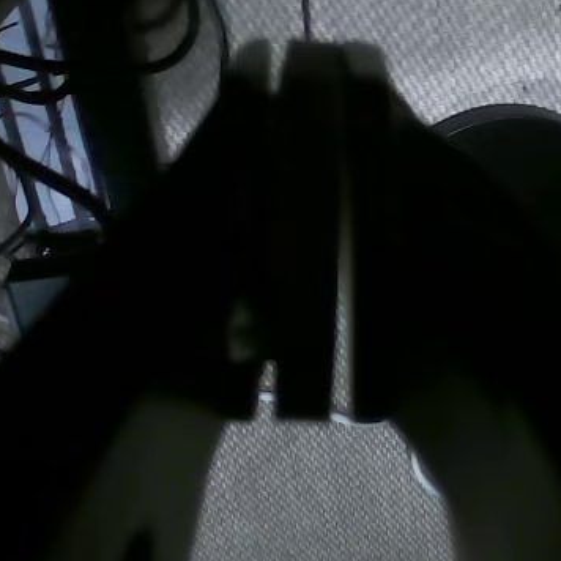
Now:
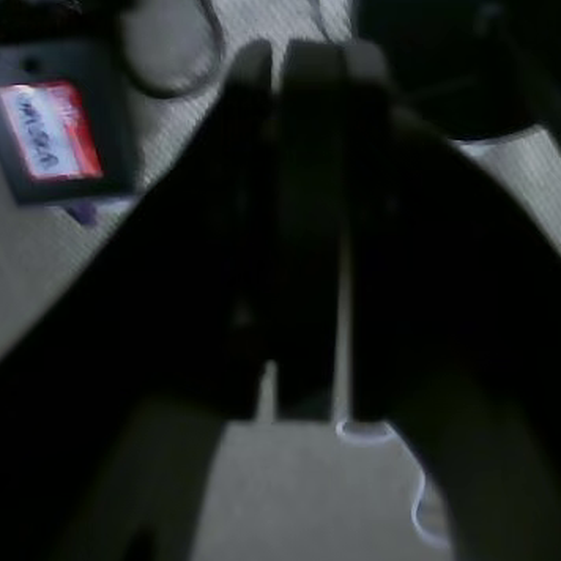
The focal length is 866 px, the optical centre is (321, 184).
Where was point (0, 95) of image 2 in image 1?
hidden
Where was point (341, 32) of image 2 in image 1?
hidden
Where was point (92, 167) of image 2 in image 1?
hidden
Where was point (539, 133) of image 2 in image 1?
hidden
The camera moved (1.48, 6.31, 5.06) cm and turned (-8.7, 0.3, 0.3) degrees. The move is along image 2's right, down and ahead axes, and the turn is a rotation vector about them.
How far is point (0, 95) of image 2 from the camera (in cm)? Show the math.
Same point in image 1: hidden, so can't triangulate
Estimated depth ≈ 60.0 cm
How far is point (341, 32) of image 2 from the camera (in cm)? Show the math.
Same point in image 1: hidden, so can't triangulate
Estimated depth ≈ 69.3 cm
